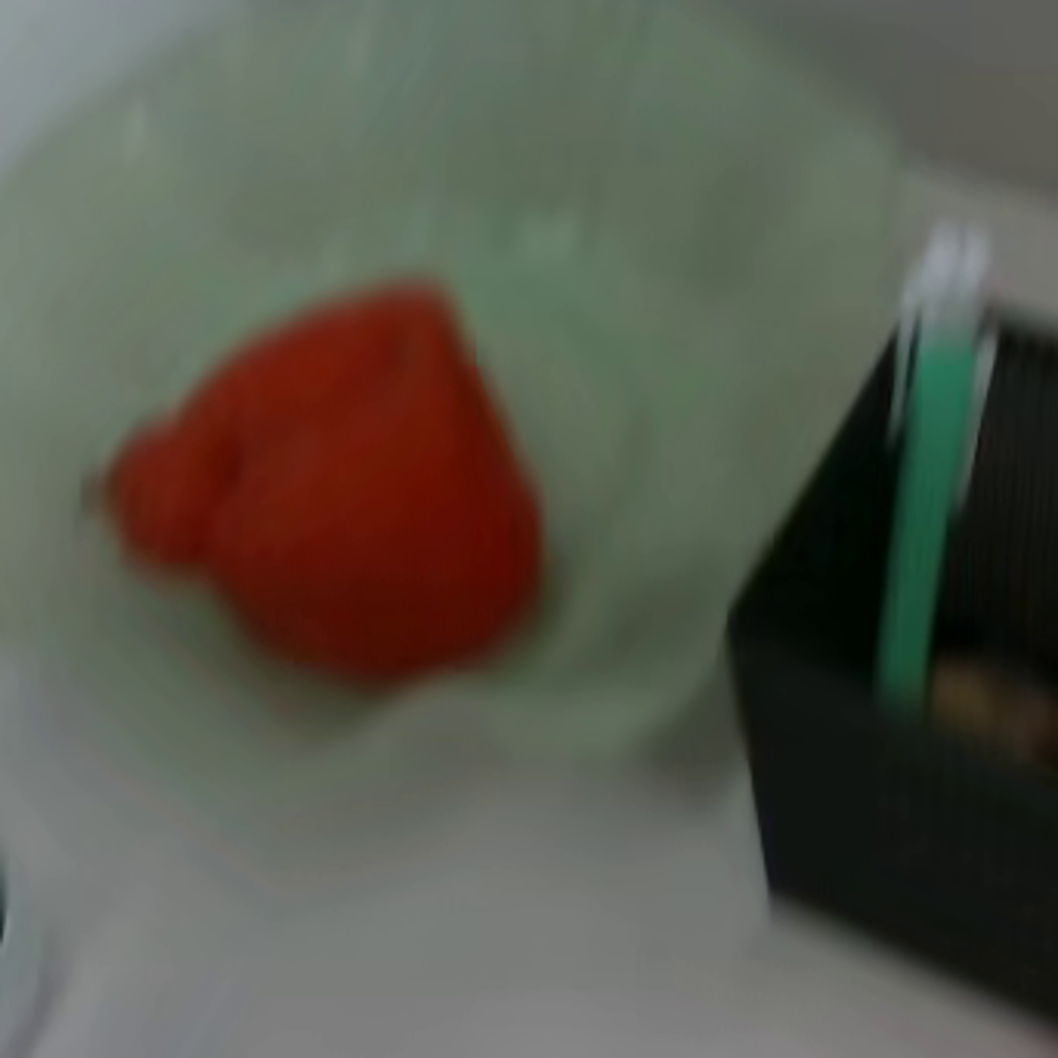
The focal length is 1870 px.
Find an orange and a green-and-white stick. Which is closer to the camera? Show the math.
Orange: at (338, 487), depth ≈ 35.0 cm
Green-and-white stick: at (926, 471), depth ≈ 29.4 cm
Depths: 29.4 < 35.0
Closer to the camera: green-and-white stick
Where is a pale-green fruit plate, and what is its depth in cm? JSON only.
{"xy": [416, 134], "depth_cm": 45.4}
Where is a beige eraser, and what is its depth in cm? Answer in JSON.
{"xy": [1003, 709], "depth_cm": 35.5}
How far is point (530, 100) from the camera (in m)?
0.447
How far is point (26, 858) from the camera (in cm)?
38.2
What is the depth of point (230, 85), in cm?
44.5
